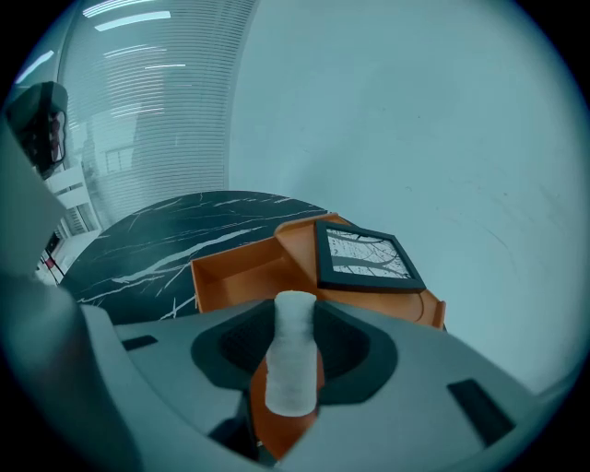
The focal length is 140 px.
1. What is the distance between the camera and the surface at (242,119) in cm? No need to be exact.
63 cm
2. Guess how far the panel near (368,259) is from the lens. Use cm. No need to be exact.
17 cm
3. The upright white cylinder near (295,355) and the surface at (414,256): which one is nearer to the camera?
The upright white cylinder near (295,355)
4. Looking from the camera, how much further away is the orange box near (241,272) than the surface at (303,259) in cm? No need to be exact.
4 cm
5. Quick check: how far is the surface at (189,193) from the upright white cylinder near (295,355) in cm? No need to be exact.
101 cm
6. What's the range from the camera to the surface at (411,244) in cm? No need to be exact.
30 cm
